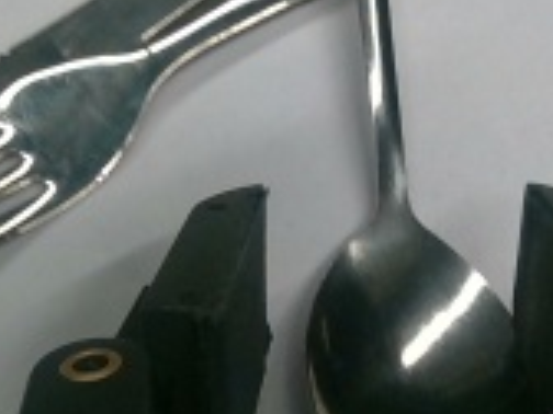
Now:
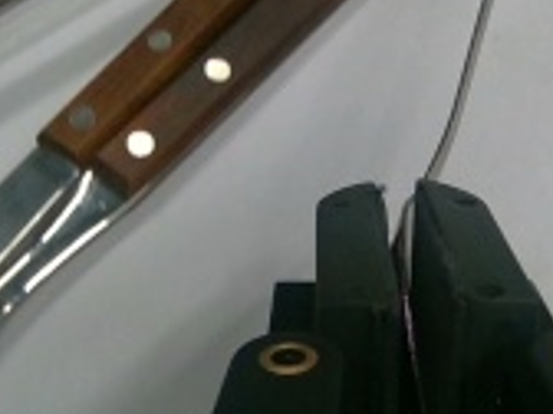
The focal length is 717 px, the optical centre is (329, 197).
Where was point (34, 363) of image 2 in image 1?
[199, 123]
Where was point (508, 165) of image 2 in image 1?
out of view
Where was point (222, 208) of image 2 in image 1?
[402, 20]
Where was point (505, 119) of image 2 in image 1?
out of view
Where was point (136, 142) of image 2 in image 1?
out of view
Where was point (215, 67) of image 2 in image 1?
out of view
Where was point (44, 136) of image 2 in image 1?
out of view
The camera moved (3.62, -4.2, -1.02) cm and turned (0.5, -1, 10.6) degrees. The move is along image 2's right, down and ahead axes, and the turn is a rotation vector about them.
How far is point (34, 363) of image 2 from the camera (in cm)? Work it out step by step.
Same point in image 1: (199, 123)
Lens distortion: small
Corrected for the turn = (199, 123) rotated by (-0.5, 1, -10.6) degrees = (201, 153)
Shift in y = 153 - 363 = -210 px
Pixels from centre = 153 - 197 = -44 px
Depth = (focal length * move down - pixels from centre * move ahead) / shift = (717 * (-4.2) - (-44) * (-1.02)) / (-210) = (-3011.4 - 44.88) / (-210) = -3056.28 / (-210) = 14.6 cm
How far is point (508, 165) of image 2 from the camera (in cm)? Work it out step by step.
Same point in image 1: out of view, so can't triangulate
Depth: about 17.4 cm
